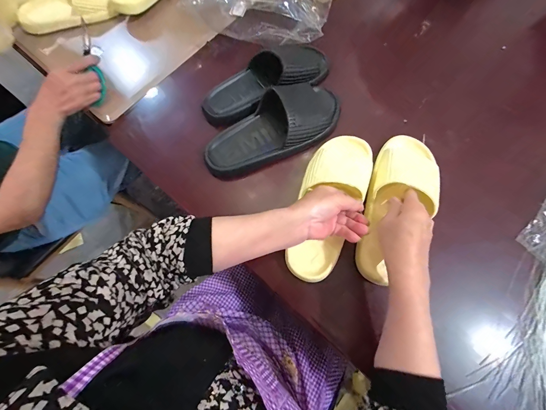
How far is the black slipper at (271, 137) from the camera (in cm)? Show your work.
Opposite edges: (203, 156), (337, 99)
Real size parallel to the image plane ≈ 27.0 cm
Size in pixels = √((337 − 203)² + (156 − 99)²) = 146 px
Focal length ≈ 260 px
Depth = focal length × real size ÷ size in pixels = 260 × 27.0 ÷ 146 = 48.1 cm
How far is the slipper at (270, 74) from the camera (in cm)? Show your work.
Opposite edges: (202, 111), (324, 55)
Real size parallel to the image plane ≈ 26.8 cm
Size in pixels = √((324 − 202)² + (111 − 55)²) = 134 px
Depth = focal length × real size ÷ size in pixels = 260 × 26.8 ÷ 134 = 52.0 cm
